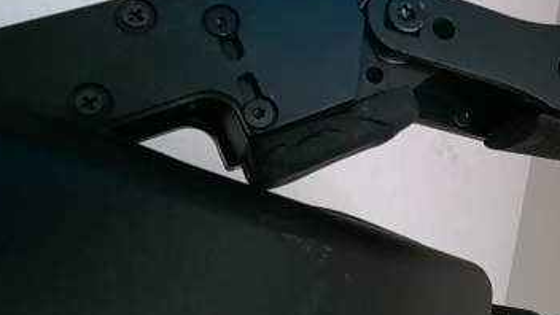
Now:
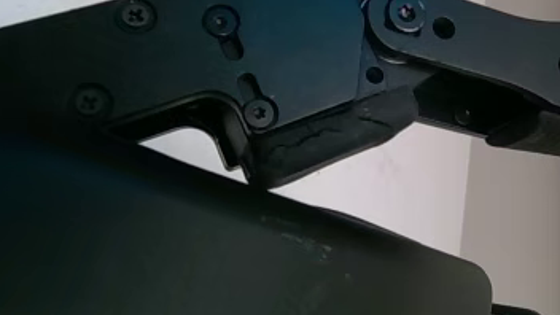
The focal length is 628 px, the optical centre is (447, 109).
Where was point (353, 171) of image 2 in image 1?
[411, 153]
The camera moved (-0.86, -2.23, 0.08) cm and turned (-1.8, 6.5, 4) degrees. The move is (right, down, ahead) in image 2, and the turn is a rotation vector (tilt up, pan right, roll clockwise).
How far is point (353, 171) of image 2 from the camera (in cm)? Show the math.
Match in image 1: (411, 153)
Lens distortion: small
With the camera's turn undone = (411, 153) rotated by (1.8, -6.5, -4) degrees = (341, 139)
Shift in y = 139 - 171 = -32 px
Pixels from centre = 139 - 109 = 30 px
Depth = (focal length * move down - pixels from centre * move ahead) / shift = (628 * (-2.23) - 30 * 0.08) / (-32) = (-1400.44 - 2.4) / (-32) = -1402.84 / (-32) = 43.8 cm
